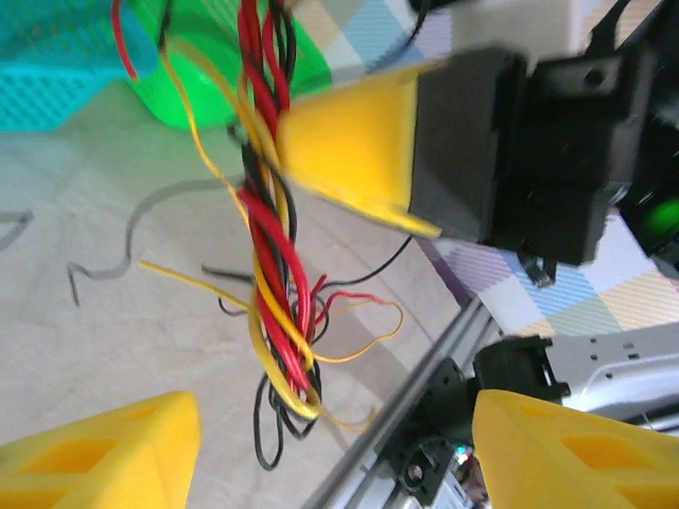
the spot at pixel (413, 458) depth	41 cm
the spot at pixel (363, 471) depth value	37 cm
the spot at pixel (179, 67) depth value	35 cm
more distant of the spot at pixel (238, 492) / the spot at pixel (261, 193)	the spot at pixel (238, 492)
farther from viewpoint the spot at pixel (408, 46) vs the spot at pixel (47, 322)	the spot at pixel (408, 46)
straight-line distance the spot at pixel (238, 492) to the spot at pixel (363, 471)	13 cm
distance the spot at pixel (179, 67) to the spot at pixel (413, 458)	42 cm
